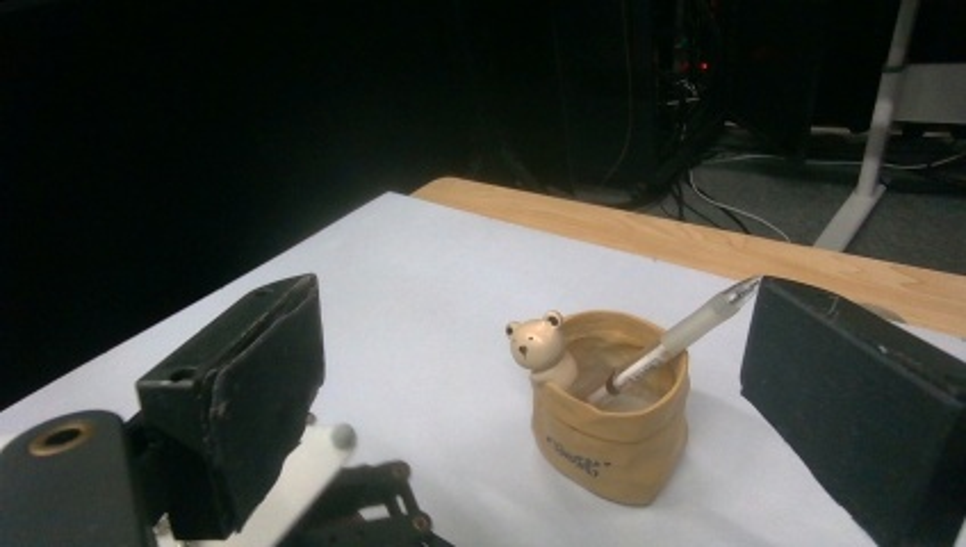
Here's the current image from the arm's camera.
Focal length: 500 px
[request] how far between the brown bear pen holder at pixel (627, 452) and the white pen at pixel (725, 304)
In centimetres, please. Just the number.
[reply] 8.2
